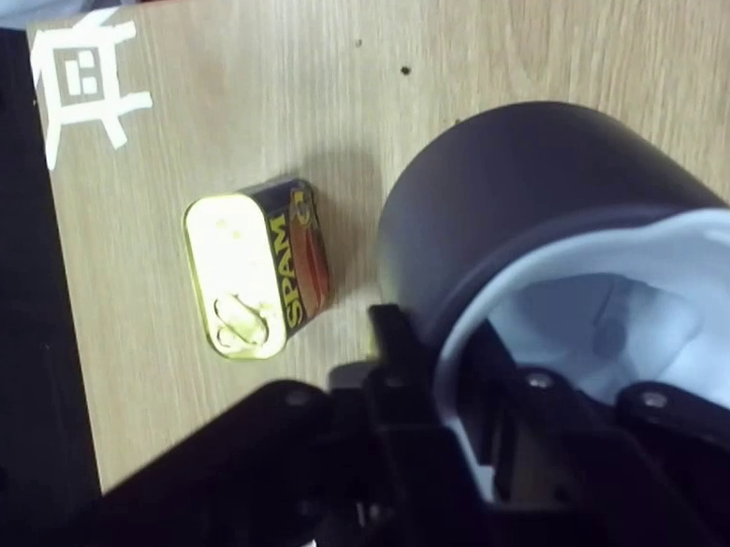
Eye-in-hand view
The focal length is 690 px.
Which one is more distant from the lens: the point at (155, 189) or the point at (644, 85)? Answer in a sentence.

The point at (155, 189) is further away.

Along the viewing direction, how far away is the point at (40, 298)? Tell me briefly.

160.2 centimeters or so.

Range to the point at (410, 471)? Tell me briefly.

Approximately 9.5 centimeters.

